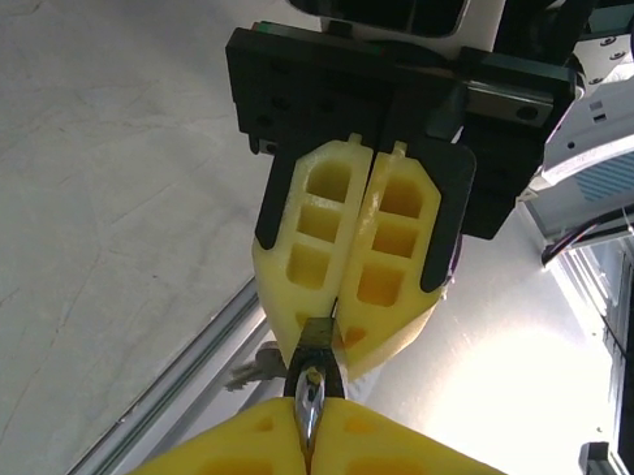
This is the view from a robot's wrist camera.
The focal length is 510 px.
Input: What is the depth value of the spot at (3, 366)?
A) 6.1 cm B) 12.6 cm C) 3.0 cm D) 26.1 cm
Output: D
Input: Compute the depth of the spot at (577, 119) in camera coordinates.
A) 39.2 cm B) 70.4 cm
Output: A
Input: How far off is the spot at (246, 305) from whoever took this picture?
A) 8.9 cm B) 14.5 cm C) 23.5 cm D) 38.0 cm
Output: D
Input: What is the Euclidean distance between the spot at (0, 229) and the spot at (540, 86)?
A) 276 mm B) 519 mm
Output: A
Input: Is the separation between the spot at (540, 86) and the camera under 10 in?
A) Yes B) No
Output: A
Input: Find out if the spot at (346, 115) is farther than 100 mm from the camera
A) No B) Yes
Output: B
